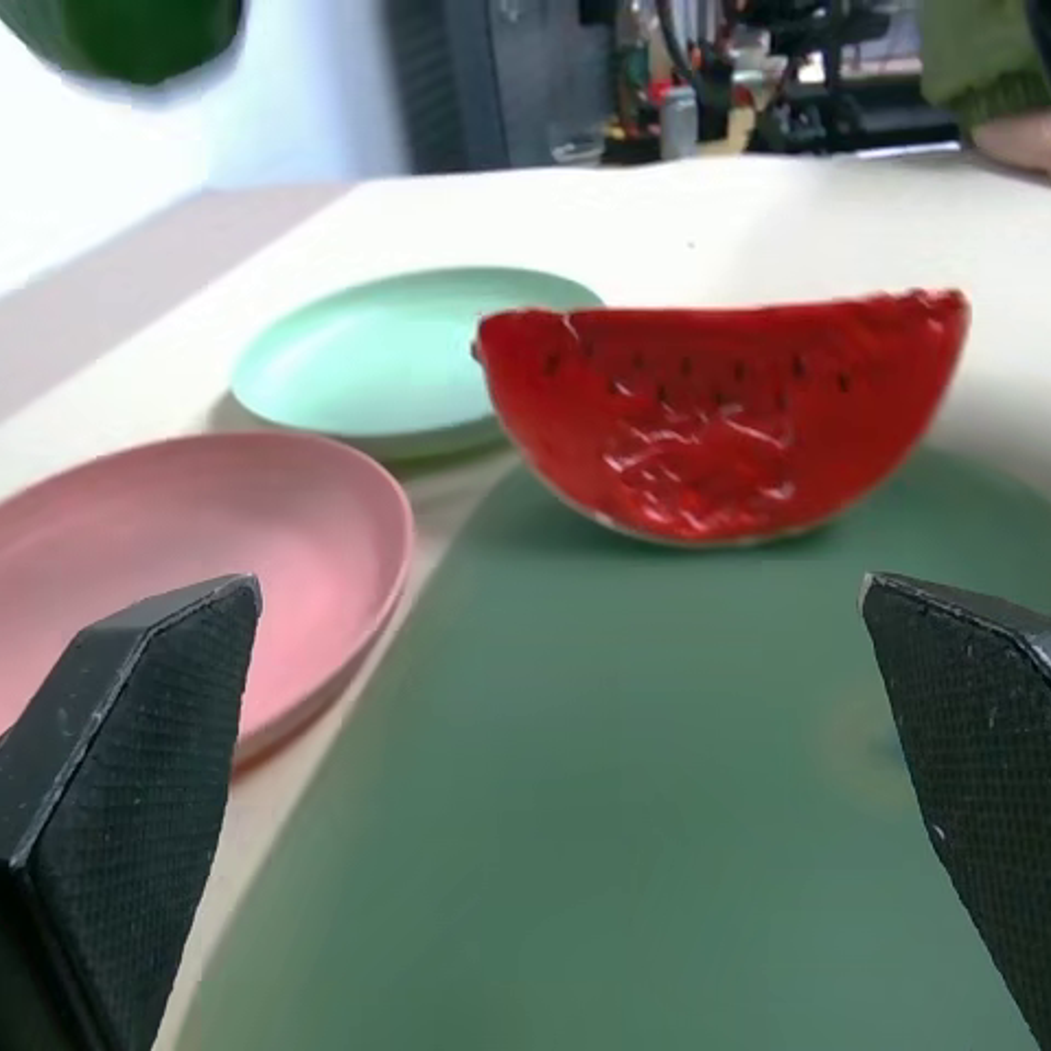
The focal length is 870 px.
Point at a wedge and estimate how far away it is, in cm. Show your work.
Position in the image: (723, 412)
Opposite edges: (508, 433), (935, 411)
Size in pixels = √((935 - 508)² + (433 - 411)²) = 428 px
Actual size ≈ 13.7 cm
Depth = focal length × actual size / size in pixels = 870 × 13.7 / 428 = 27.8 cm
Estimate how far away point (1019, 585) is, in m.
0.27
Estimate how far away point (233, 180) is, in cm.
95.1
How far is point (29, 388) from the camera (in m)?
0.52
